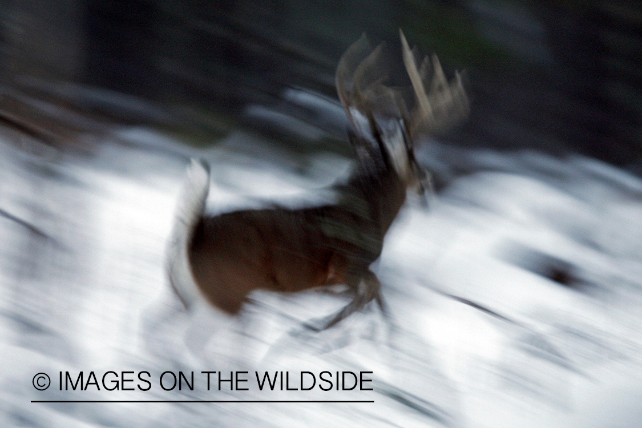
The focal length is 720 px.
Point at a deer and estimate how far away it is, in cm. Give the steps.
Location: (328, 225)
Edge pixels: (188, 307), (460, 76)
Span in the image = sqrt((460 - 188)^2 + (307 - 76)^2) = 357 px
Physical span: about 183.0 cm
Depth = focal length * physical span / span in the image = 720 * 183.0 / 357 = 369.1 cm
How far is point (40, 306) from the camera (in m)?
3.969
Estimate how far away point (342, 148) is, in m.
3.774
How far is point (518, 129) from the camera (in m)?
3.814
